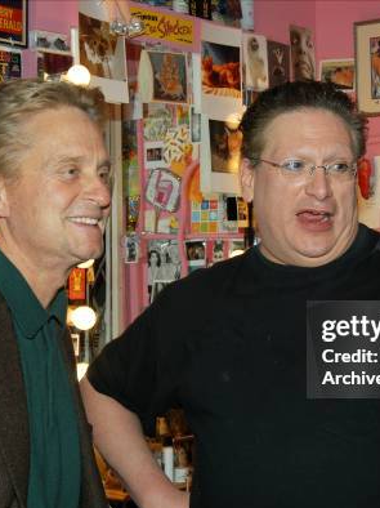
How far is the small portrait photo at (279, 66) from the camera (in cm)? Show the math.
Endpoints: (274, 40), (275, 86)
Physical span: about 19.2 cm
Span in the image = sqrt((275 - 274)^2 + (86 - 40)^2) = 46 px
Focal length: about 870 px
Distance from the camera = focal length * physical span / span in the image = 870 * 19.2 / 46 = 363.1 cm
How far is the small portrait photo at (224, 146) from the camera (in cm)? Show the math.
Endpoints: (224, 121), (224, 173)
Physical span: about 20.3 cm
Span in the image = 173 - 121 = 52 px
Distance from the camera = focal length * physical span / span in the image = 870 * 20.3 / 52 = 339.6 cm
